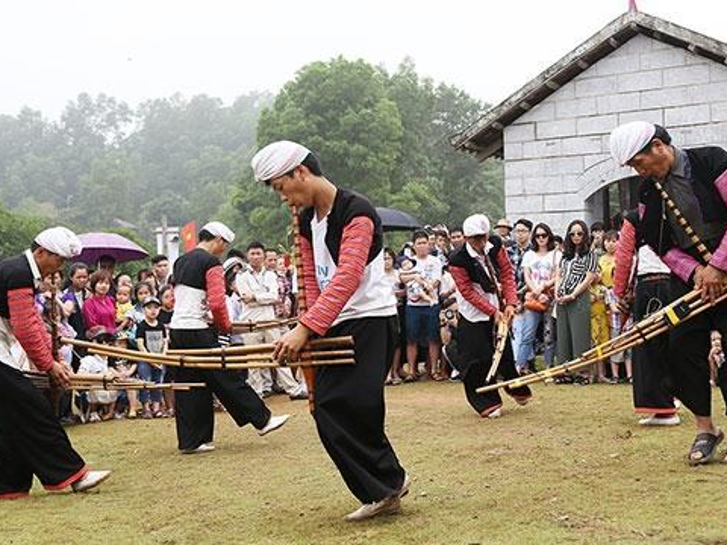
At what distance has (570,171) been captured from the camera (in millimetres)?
15985

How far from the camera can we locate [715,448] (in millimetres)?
6771

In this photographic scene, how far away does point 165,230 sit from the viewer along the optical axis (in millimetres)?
31216

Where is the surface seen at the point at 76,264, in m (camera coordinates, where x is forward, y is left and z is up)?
(13.32, 3.81, 0.11)

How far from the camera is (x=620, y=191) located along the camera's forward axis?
62.0 feet

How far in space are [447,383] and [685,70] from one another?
608 cm

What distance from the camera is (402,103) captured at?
58709mm

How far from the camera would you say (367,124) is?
4812 centimetres

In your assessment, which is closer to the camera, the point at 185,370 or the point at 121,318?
the point at 185,370

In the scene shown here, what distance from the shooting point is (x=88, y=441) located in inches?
398

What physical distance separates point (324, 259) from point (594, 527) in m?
2.08

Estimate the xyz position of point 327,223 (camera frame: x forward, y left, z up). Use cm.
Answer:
(571, 20, 28)

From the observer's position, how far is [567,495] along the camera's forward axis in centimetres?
581

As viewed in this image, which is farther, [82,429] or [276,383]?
[276,383]

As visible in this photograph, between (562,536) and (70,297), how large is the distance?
8678 millimetres

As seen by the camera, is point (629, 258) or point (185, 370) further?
point (185, 370)

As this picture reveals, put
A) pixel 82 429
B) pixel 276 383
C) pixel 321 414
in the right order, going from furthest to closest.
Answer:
pixel 276 383 > pixel 82 429 > pixel 321 414

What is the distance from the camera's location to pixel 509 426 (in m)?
9.01

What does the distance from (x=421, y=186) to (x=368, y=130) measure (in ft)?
12.2

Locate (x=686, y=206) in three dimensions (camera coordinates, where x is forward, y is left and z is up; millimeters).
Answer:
(6506, -2103, 428)

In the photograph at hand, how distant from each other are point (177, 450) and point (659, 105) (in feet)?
32.1

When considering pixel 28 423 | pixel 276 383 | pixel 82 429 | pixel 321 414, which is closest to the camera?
pixel 321 414

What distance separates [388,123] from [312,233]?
1692 inches
